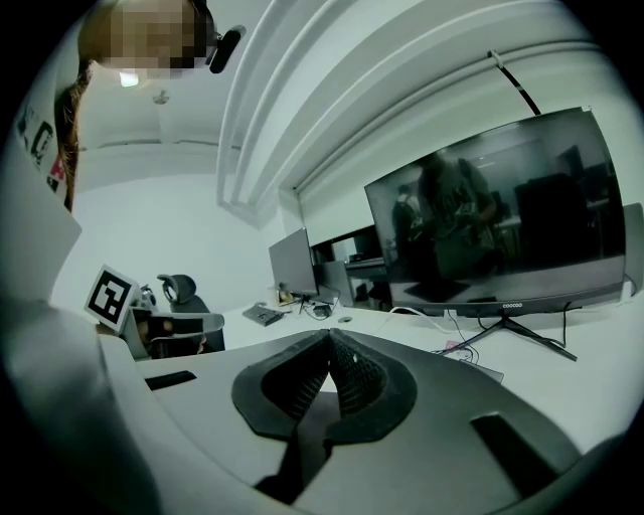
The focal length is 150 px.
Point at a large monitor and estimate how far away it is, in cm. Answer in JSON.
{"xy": [292, 264], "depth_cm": 91.4}
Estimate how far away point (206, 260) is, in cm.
149.8
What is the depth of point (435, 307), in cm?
32.5
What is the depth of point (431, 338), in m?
0.348
